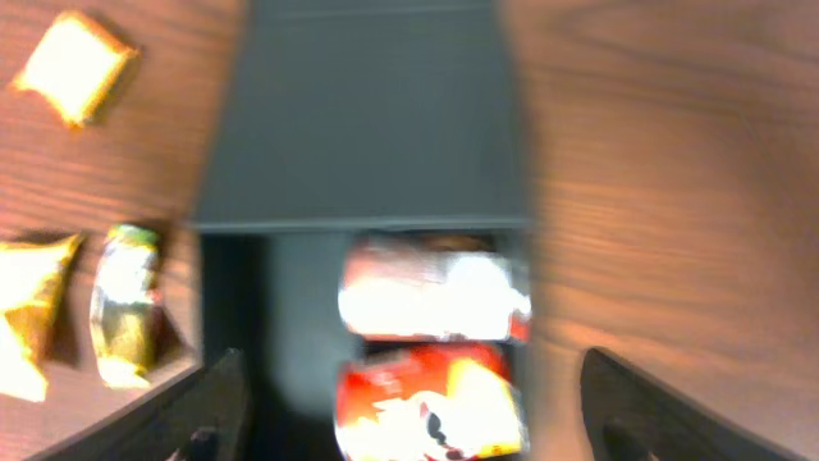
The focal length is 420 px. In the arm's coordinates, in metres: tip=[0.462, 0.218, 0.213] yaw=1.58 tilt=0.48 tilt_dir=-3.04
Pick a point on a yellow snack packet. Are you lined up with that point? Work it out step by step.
Yellow snack packet: pixel (32, 263)
Spot straight below the gripper: (419, 300)
Error right in the picture ≈ -0.292 m
Error up in the picture ≈ 0.018 m
Picture right, in the arm's axes = (cos(yaw), sin(yaw)) = (cos(1.58), sin(1.58)) = (-0.009, 1.000)
Picture up, in the arm's axes = (-sin(yaw), cos(yaw)) = (-1.000, -0.009)
Move = error right · picture right + error up · picture up = -0.292 · (-0.009, 1.000) + 0.018 · (-1.000, -0.009) = (-0.015, -0.292) m
Target = tip + move = (0.462, 0.218) + (-0.015, -0.292) = (0.447, -0.074) m
Distance to move = √((-0.015)² + (-0.292)²) = 0.292 m
Lined up (within 0.02 m)? 0.292 ≥ 0.02, so no
